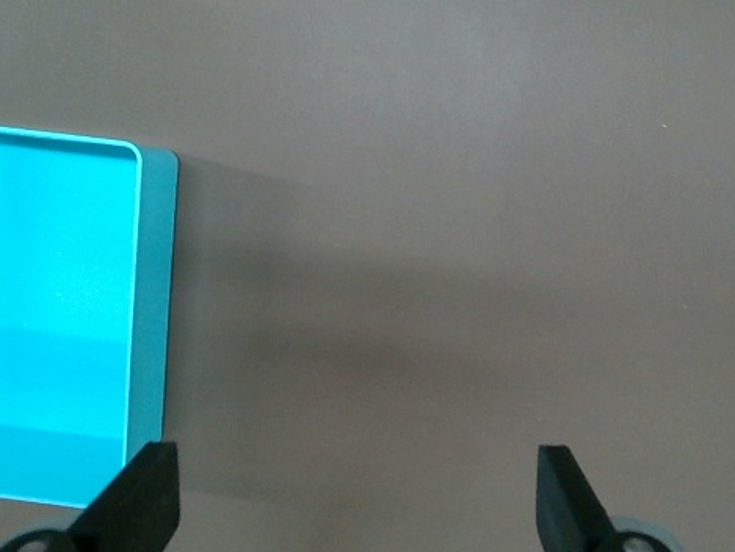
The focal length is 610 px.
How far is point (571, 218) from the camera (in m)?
0.581
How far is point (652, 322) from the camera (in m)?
0.592
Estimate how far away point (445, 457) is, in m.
0.617
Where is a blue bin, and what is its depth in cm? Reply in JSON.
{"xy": [33, 237], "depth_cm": 59.5}
